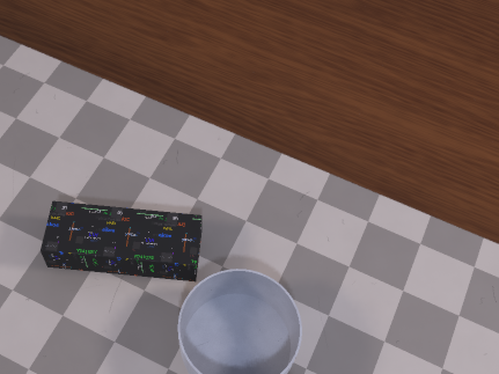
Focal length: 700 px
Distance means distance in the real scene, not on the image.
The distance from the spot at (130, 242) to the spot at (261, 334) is 150 mm.
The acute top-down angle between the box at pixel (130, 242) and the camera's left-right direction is 4°.
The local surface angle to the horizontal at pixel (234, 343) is 0°.
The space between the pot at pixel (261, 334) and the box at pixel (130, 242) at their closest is 20 mm.
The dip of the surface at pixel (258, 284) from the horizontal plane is 89°.
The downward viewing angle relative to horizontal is 60°.
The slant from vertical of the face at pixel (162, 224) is 90°.
